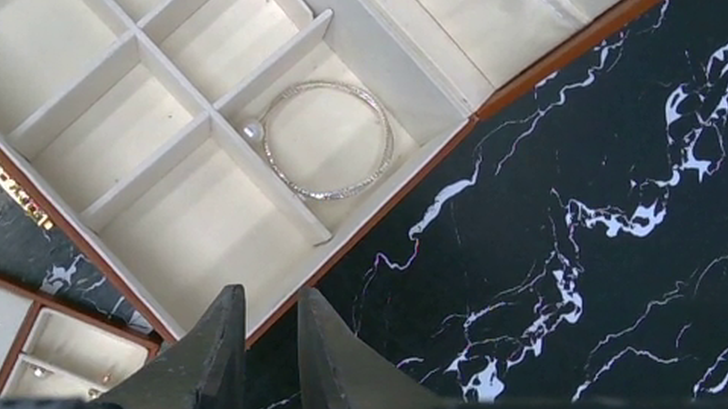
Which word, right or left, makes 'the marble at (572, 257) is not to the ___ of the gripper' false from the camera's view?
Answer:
Right
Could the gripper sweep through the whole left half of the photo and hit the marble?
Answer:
No
